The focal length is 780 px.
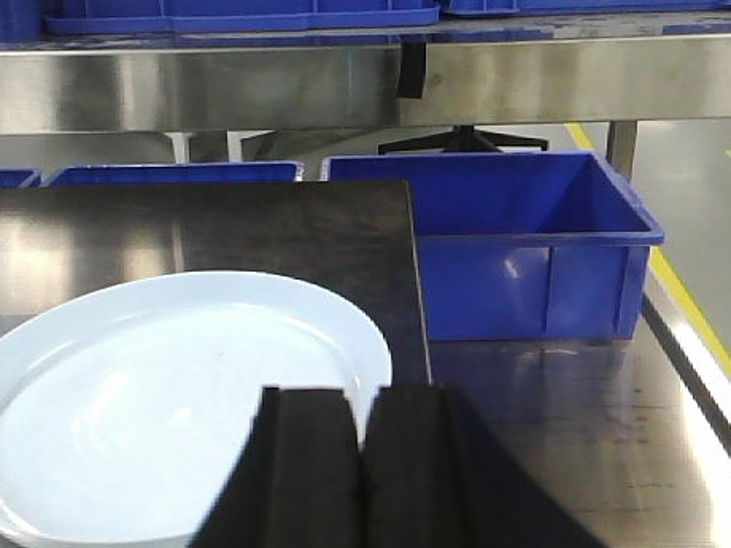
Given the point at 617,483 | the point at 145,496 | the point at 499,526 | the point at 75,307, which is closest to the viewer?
the point at 499,526

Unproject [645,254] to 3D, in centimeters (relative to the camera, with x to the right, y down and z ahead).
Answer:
(37.4, -2.6, 106.0)

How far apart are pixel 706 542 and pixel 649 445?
14.3cm

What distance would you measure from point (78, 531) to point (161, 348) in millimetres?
110

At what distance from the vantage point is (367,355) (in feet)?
1.19

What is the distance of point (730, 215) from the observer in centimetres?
196.4

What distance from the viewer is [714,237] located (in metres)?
1.86

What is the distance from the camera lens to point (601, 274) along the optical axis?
42.22 inches

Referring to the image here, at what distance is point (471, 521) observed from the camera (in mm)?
86

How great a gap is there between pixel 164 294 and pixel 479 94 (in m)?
0.27

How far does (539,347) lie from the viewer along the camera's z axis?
1138 millimetres

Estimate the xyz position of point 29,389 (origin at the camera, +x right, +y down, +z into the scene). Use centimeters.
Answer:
(-15.3, 5.3, 36.3)

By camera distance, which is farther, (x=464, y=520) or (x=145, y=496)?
(x=145, y=496)

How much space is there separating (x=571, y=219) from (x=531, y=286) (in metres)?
0.21

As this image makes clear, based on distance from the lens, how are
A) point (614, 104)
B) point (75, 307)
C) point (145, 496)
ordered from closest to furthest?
1. point (145, 496)
2. point (75, 307)
3. point (614, 104)

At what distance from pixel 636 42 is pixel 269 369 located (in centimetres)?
34.3

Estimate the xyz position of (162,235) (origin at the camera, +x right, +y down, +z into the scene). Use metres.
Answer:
(-0.133, -0.025, 0.515)

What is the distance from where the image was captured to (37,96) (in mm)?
557

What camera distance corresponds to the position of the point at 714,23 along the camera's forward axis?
611 millimetres

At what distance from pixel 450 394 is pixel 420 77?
1.492 feet

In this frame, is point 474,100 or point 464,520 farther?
point 474,100

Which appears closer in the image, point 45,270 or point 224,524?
point 224,524

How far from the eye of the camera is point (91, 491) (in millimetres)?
311
